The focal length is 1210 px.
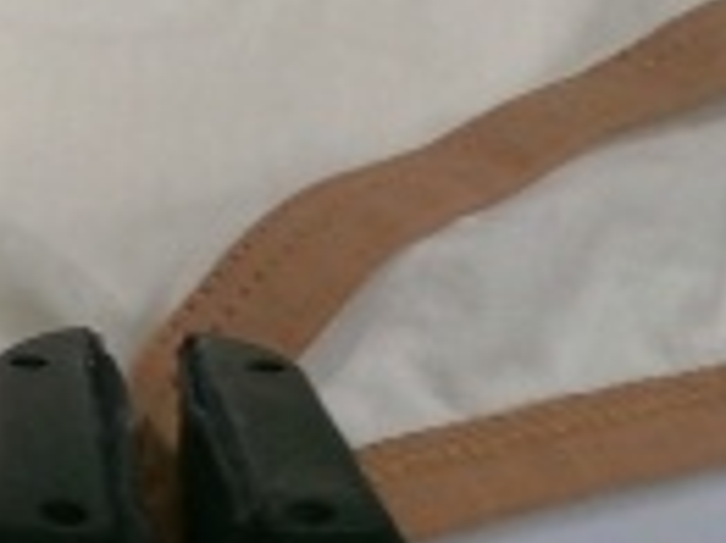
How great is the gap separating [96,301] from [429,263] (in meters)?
0.038

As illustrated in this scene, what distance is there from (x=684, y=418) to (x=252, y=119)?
0.056 metres

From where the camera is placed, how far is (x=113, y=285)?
117mm

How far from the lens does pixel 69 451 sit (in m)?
0.081

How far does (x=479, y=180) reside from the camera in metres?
0.145

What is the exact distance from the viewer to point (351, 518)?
0.256 feet

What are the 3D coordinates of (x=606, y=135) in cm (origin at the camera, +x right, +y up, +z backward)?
(2.8, 1.6, -15.9)

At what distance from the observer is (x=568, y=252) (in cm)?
14.5

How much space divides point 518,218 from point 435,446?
3.1 cm

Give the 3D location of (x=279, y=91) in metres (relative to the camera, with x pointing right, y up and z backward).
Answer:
(-0.010, 0.020, -0.142)

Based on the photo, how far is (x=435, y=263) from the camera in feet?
0.446

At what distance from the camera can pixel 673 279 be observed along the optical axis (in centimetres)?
14.9

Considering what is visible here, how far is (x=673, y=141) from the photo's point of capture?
164mm

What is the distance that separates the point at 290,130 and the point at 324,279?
2.2 cm

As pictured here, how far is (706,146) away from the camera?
166 mm

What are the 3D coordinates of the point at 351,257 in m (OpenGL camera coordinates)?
(-0.002, 0.001, -0.130)

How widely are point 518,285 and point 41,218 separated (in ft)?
0.173

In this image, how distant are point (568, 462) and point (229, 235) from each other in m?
0.041
